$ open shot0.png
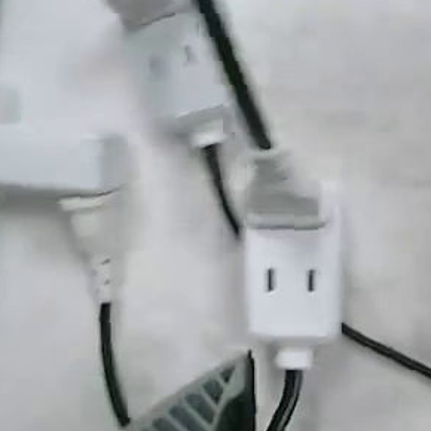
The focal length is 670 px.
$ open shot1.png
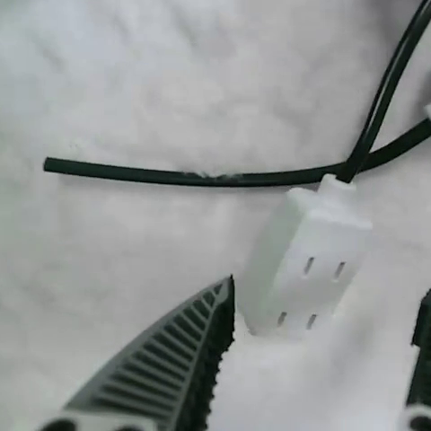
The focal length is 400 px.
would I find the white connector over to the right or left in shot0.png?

right

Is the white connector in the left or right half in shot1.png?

right

